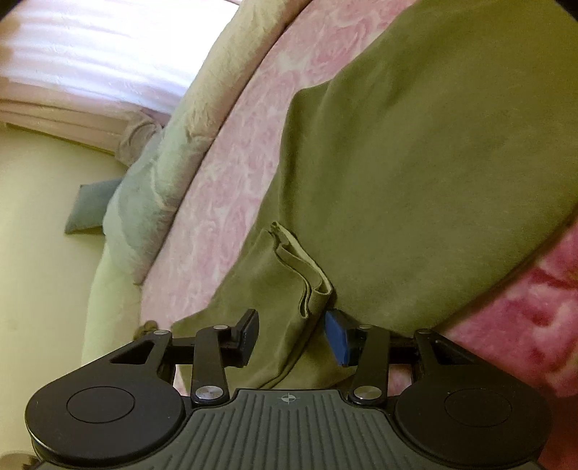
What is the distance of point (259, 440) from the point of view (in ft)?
0.14

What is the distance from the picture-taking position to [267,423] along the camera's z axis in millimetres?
46

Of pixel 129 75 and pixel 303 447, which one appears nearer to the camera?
pixel 303 447

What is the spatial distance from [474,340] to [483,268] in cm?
3.6

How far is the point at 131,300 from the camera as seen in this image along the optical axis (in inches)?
31.65

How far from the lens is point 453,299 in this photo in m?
0.09

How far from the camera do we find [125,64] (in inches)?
48.68

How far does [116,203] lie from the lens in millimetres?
871

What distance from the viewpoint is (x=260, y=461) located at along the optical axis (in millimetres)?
37

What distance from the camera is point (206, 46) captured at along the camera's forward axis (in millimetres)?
1298

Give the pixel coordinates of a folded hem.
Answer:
(307, 275)

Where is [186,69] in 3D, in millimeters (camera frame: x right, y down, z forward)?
(-721, -1225, 1413)

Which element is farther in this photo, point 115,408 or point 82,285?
point 82,285

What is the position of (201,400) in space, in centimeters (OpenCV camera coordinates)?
(-2.1, 3.5, 5.2)

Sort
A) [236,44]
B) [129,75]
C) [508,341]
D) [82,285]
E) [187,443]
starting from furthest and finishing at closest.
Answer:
[129,75]
[82,285]
[236,44]
[508,341]
[187,443]

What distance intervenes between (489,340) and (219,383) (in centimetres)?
10.9

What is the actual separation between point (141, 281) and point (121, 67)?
155.6 cm

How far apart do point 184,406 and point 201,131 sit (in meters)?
0.75
